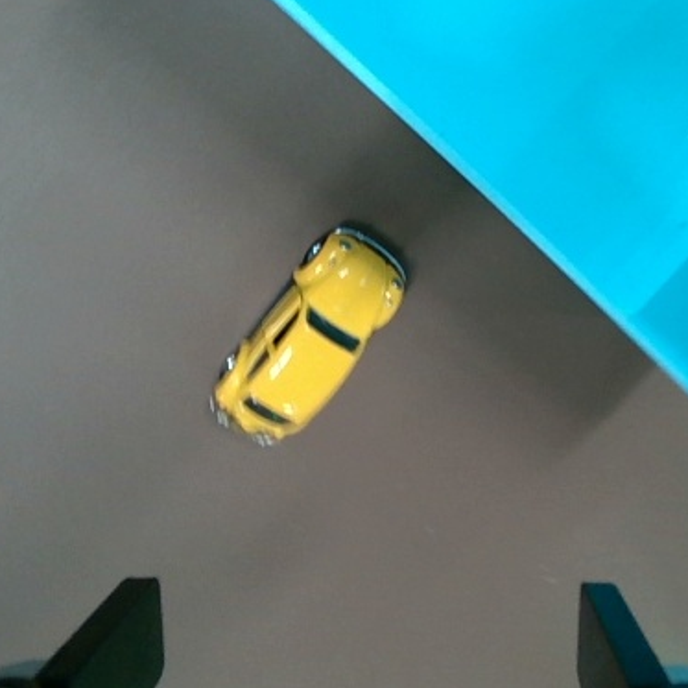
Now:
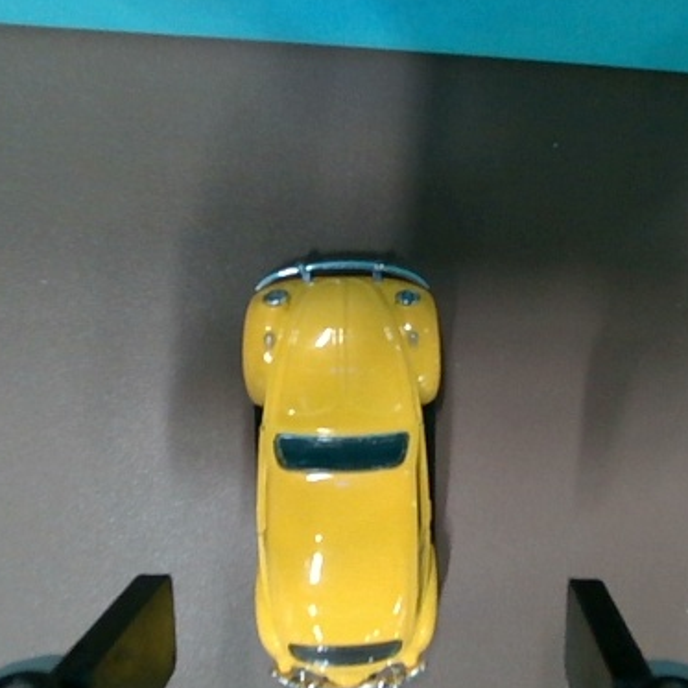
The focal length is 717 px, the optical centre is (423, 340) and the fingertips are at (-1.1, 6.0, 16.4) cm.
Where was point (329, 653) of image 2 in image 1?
[255, 405]
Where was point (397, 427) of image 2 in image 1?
[359, 334]
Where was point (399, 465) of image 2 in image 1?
[350, 352]
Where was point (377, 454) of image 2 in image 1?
[344, 341]
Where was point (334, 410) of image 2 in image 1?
[343, 311]
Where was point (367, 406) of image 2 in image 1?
[354, 318]
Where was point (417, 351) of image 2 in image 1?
[386, 308]
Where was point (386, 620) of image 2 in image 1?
[299, 410]
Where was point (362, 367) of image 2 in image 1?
[361, 300]
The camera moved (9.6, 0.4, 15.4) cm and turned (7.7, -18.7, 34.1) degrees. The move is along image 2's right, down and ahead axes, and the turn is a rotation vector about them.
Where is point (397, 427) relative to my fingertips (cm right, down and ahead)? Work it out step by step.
In image 1: (359, 334)
Lens distortion: small
Corrected for the turn = (359, 334) rotated by (-7.7, 18.7, -34.1) degrees = (620, 395)
Shift in x = 620 - 397 = 223 px
Pixels from centre = 620 - 423 = 197 px
Depth = (focal length * move right - pixels from centre * move ahead) / shift = (717 * 9.6 - 197 * 15.4) / 223 = (6883.2 - 3033.8) / 223 = 3849.4 / 223 = 17.3 cm
Right of the camera = (x - centre x) * depth / focal length = (397 - 423) * 17.3 / 717 = -0.6 cm
Down from the camera = (y - centre y) * depth / focal length = (427 - 340) * 17.3 / 717 = 2.1 cm
Offset = (right, down, depth) - fingertips = (-0.6, 2.1, 17.3) - (-1.1, 6.0, 16.4) = (0.5, -3.9, 0.9) cm
Is that point where the fingertips would close? no
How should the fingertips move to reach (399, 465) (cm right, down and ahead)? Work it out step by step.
In image 1: (350, 352)
Lens distortion: small
Corrected for the turn = (350, 352) rotated by (-7.7, 18.7, -34.1) degrees = (623, 416)
Shift in x = 623 - 399 = 224 px
Pixels from centre = 623 - 423 = 200 px
Depth = (focal length * move right - pixels from centre * move ahead) / shift = (717 * 9.6 - 200 * 15.4) / 224 = (6883.2 - 3080) / 224 = 3803.2 / 224 = 17.0 cm
Right of the camera = (x - centre x) * depth / focal length = (399 - 423) * 17.0 / 717 = -0.6 cm
Down from the camera = (y - centre y) * depth / focal length = (465 - 340) * 17.0 / 717 = 3.0 cm
Offset = (right, down, depth) - fingertips = (-0.6, 3.0, 17.0) - (-1.1, 6.0, 16.4) = (0.5, -3.0, 0.6) cm
Is that point where the fingertips would close? no
